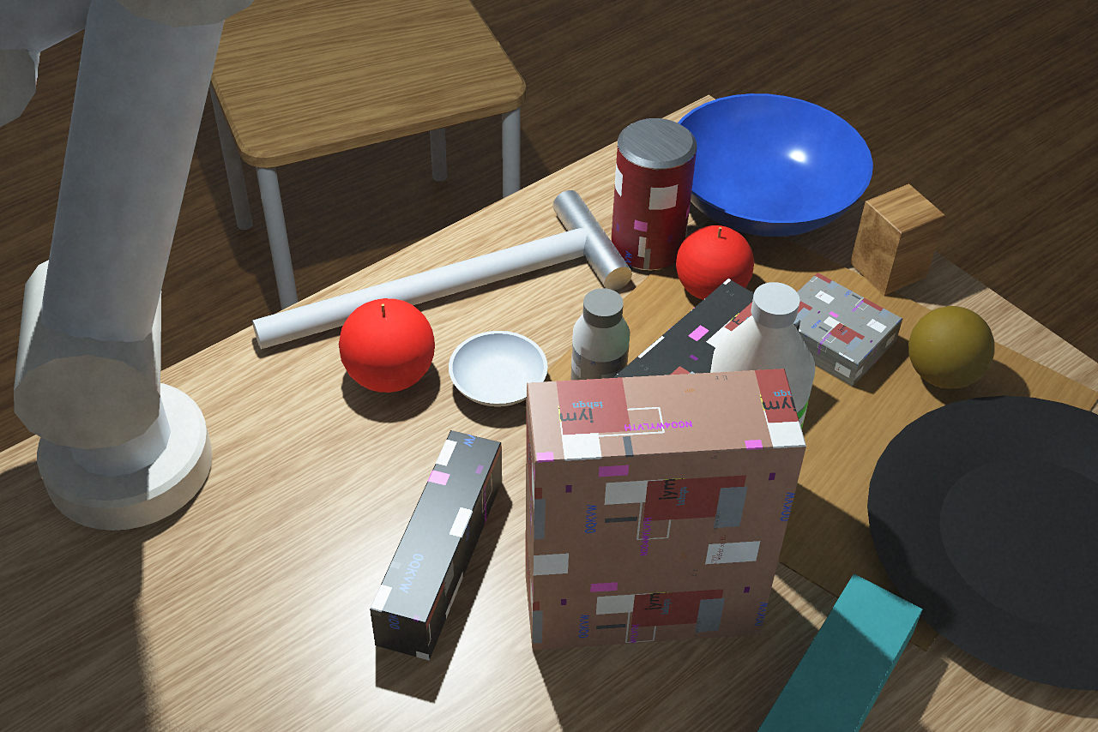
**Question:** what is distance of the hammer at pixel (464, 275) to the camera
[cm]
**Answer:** It's roughly 116.1cm from the lens.

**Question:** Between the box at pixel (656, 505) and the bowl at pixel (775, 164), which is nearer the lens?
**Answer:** The box is closer.

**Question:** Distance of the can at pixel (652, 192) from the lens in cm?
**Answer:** Looks like 112.8cm.

